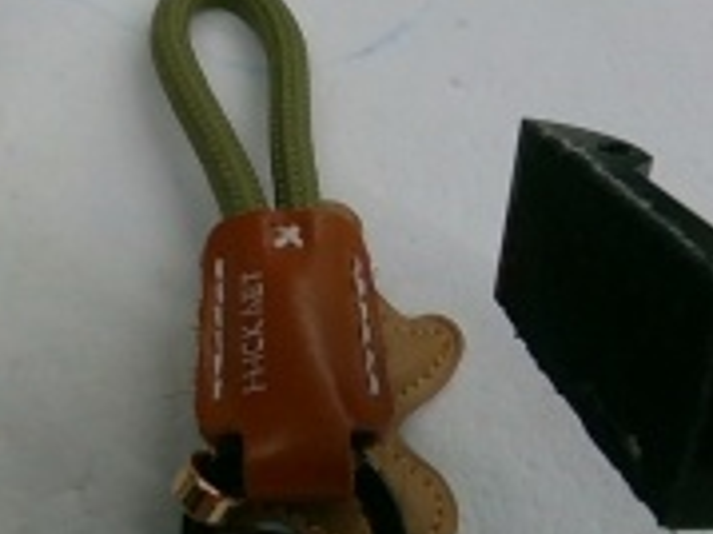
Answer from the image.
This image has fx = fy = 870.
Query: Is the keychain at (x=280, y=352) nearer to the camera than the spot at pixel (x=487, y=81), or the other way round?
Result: The keychain at (x=280, y=352).
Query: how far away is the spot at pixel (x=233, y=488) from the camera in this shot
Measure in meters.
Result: 0.106 m.
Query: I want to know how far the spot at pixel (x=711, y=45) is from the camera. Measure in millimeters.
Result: 191 mm.
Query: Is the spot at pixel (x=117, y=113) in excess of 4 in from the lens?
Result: Yes.
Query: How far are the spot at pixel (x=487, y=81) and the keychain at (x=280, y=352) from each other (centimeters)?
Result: 8.5 cm.
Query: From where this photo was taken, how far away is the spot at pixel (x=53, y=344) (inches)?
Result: 5.0 in.
